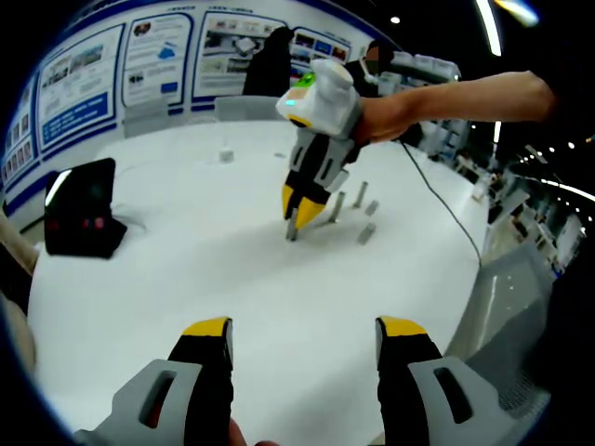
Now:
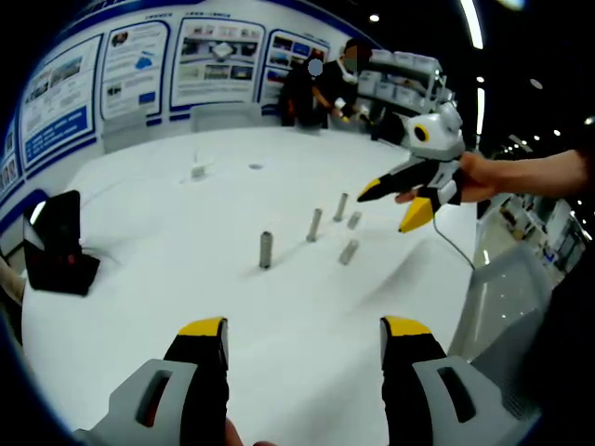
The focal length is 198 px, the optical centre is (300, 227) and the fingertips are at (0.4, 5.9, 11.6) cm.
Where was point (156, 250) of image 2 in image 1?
[181, 222]
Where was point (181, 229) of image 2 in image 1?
[206, 206]
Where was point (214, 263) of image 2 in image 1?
[237, 238]
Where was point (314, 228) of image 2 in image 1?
[336, 211]
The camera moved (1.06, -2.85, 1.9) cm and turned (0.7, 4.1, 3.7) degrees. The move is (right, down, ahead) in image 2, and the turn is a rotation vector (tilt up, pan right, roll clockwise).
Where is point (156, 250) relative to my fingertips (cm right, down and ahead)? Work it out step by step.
In image 1: (181, 222)
Lens distortion: too large to triangulate
Depth ≈ 24.1 cm
Right of the camera ≈ -21.9 cm
Down from the camera ≈ 3.5 cm
From the fingertips = (right, down, depth) - fingertips = (-21.9, 3.5, 24.1) - (0.4, 5.9, 11.6) = (-22.3, -2.4, 12.5) cm
Between the fingers? no
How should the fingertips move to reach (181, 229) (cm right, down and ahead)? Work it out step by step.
In image 1: (206, 206)
Lens distortion: too large to triangulate
Depth ≈ 28.5 cm
Right of the camera ≈ -19.7 cm
Down from the camera ≈ 0.4 cm
From the fingertips = (right, down, depth) - fingertips = (-19.7, 0.4, 28.5) - (0.4, 5.9, 11.6) = (-20.1, -5.5, 16.9) cm
Between the fingers? no
